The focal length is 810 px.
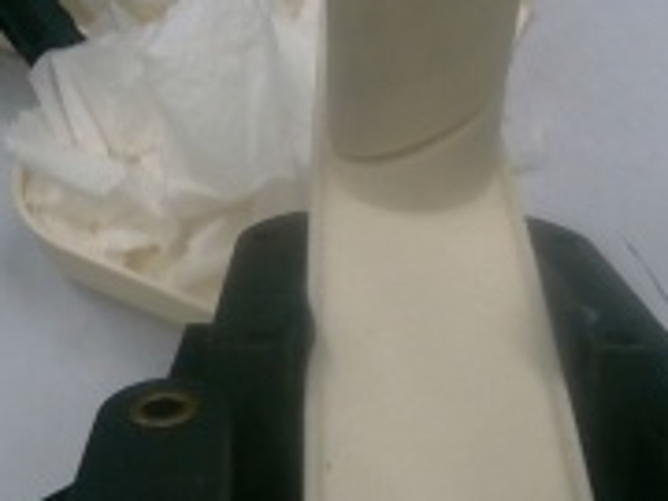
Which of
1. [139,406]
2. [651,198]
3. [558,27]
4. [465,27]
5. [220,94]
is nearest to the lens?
[139,406]

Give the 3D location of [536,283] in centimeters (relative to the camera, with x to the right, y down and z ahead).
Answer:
(2.3, 0.4, 9.3)

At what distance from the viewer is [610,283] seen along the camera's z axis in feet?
0.296

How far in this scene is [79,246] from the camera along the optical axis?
19.9 centimetres

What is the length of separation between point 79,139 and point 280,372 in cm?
14.2

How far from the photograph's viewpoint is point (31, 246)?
0.230 metres

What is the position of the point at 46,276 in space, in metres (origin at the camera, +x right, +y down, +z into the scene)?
(-0.079, 0.007, 0.222)

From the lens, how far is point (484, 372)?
0.279ft

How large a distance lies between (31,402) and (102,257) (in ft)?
0.129

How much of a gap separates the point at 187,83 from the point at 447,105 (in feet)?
0.347

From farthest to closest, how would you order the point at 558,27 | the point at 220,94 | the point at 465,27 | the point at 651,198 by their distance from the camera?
the point at 558,27, the point at 651,198, the point at 220,94, the point at 465,27

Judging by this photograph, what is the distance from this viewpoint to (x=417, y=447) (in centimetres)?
8.0

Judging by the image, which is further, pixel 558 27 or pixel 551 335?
pixel 558 27

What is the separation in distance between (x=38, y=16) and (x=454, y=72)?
18.7 centimetres

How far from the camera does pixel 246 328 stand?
8.2cm

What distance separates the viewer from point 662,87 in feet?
0.861

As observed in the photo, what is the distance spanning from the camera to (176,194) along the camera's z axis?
0.193m

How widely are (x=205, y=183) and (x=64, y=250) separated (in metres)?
0.040

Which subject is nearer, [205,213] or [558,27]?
[205,213]

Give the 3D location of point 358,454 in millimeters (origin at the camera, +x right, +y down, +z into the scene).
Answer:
(2, 20, 79)

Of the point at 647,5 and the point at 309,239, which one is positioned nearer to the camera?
the point at 309,239

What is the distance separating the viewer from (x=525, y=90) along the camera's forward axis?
0.263m

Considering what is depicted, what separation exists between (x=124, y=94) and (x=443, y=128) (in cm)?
11.8
